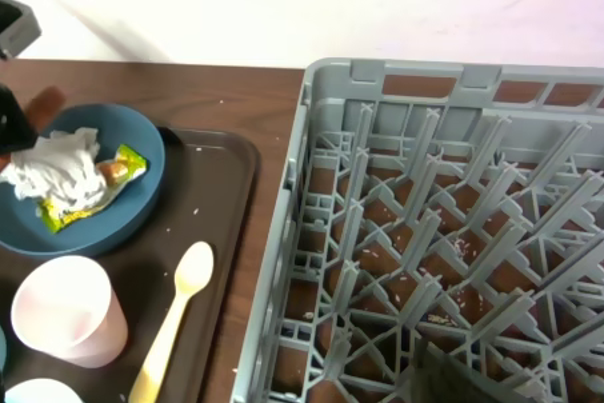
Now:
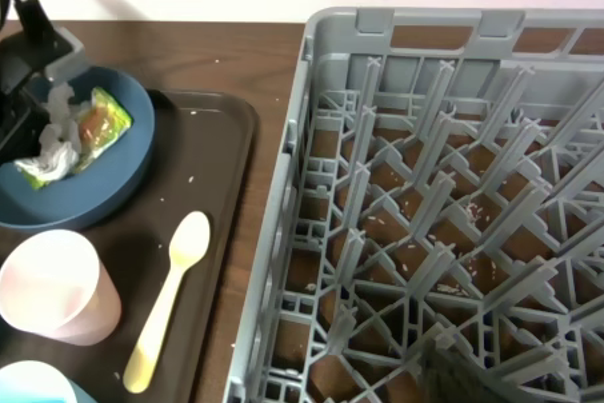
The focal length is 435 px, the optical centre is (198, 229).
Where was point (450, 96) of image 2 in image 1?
[437, 140]
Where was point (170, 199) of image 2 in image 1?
[176, 230]
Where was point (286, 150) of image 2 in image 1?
[286, 186]
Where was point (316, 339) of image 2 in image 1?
[314, 365]
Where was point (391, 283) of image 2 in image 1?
[384, 312]
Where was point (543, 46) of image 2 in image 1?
[521, 96]
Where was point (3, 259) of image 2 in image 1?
[19, 282]
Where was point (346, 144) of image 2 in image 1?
[341, 182]
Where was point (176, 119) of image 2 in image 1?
[184, 154]
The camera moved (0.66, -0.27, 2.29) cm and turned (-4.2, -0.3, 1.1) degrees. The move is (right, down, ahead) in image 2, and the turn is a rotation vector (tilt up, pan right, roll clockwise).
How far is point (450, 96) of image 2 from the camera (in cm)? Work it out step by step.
In image 1: (437, 140)
Lens distortion: small
Corrected for the turn = (437, 140) rotated by (4.2, 0.3, -1.1) degrees = (442, 101)
Parallax in x = 442 - 450 = -8 px, too small to triangulate
Estimated depth ≈ 40.4 cm
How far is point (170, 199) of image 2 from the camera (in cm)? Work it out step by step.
In image 1: (176, 230)
Lens distortion: small
Corrected for the turn = (176, 230) rotated by (4.2, 0.3, -1.1) degrees = (178, 198)
Parallax in x = 178 - 170 = 8 px, too small to triangulate
Estimated depth ≈ 41.9 cm
